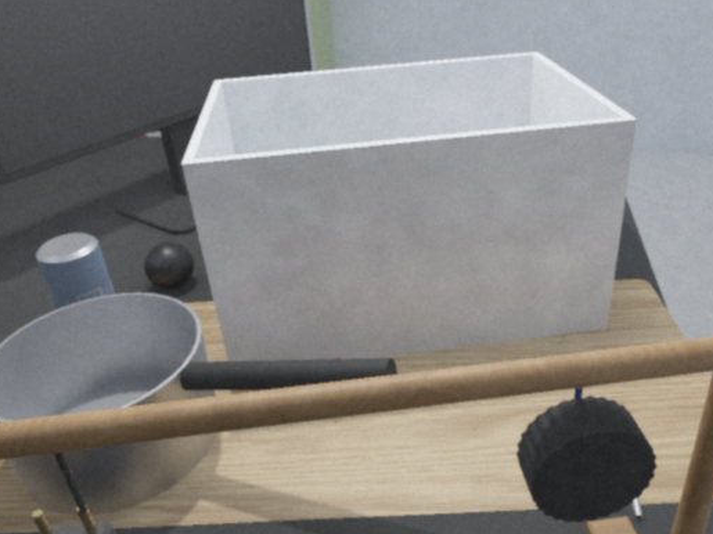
depth diff the ball at (168, 264) - the pot at (116, 371) - 11.6 cm
the monitor at (107, 31) camera depth - 83.0 cm
depth at the cap at (584, 459) - 27.0 cm
distance between the pot at (116, 371) and the cap at (584, 459) - 49.4 cm
